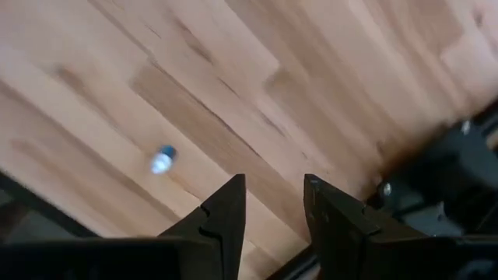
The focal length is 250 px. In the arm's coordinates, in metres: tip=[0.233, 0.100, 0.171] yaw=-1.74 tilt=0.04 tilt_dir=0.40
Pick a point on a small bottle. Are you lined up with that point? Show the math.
Small bottle: pixel (163, 159)
Spot straight below the gripper: (266, 106)
Offset right in the image ≈ -0.107 m
Offset up in the image ≈ -0.051 m
Image right, in the arm's axes = (cos(yaw), sin(yaw)) = (cos(-1.74), sin(-1.74)) = (-0.168, -0.986)
Image up, in the arm's axes = (-sin(yaw), cos(yaw)) = (0.986, -0.168)
Move = offset right × image right + offset up × image up = -0.107 × (-0.168, -0.986) + (-0.051) × (0.986, -0.168) = (-0.032, 0.114) m
Goal = tip + move = (0.233, 0.100) + (-0.032, 0.114) = (0.201, 0.214) m
Length of the move = √((-0.032)² + 0.114²) = 0.118 m
Lined up (within 0.02 m)? 0.118 ≥ 0.02, so no
